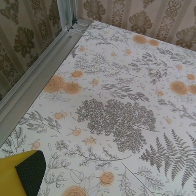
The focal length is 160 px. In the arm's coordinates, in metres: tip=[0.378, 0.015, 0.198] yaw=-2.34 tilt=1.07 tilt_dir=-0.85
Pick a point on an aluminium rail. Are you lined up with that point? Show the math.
Aluminium rail: pixel (28, 85)
Going straight down, the gripper lands at: (103, 188)
Gap right in the image ≈ -0.167 m
Gap up in the image ≈ 0.185 m
Image right, in the arm's axes = (cos(yaw), sin(yaw)) = (cos(-2.34), sin(-2.34)) = (-0.696, -0.718)
Image up, in the arm's axes = (-sin(yaw), cos(yaw)) = (0.718, -0.696)
Move = gap right * image right + gap up * image up = -0.167 * (-0.696, -0.718) + 0.185 * (0.718, -0.696) = (0.249, -0.009) m
Target = tip + move = (0.378, 0.015) + (0.249, -0.009) = (0.627, 0.006) m
Length of the move = sqrt(0.249^2 + (-0.009)^2) = 0.249 m
Lined up (within 0.02 m)? 0.249 >= 0.02, so no
